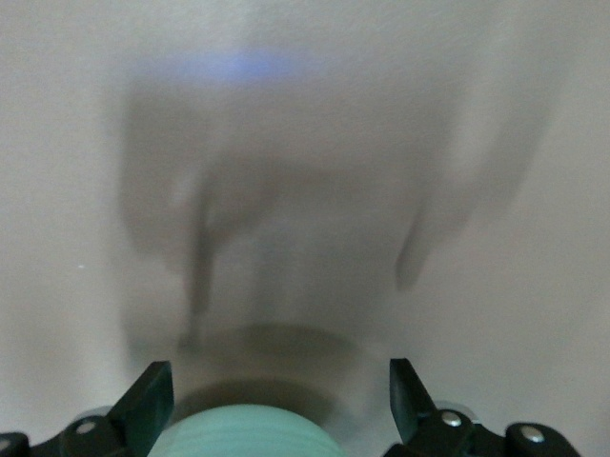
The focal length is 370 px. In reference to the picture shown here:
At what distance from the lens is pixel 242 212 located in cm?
14.6

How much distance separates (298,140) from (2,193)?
0.366 ft

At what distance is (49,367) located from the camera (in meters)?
0.175

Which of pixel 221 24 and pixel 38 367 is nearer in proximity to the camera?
pixel 221 24

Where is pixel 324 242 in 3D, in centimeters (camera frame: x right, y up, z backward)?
(0.7, -0.5, -15.6)

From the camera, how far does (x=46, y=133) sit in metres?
0.127

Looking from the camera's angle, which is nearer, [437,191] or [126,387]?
[437,191]

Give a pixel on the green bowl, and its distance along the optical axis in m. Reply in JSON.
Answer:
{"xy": [250, 429], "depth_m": 0.167}

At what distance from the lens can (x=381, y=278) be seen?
6.58 inches

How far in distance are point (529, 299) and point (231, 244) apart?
5.77 inches

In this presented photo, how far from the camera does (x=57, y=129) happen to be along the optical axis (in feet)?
0.416

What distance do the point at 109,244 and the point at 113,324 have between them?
0.042 meters

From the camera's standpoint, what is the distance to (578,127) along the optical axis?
141 millimetres

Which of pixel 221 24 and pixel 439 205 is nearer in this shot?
pixel 221 24

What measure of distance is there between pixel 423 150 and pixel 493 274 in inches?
2.88

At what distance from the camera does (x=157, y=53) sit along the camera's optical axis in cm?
11.8

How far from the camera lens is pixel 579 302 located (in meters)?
0.184

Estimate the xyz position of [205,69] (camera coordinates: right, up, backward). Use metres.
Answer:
(-0.034, 0.053, -0.121)
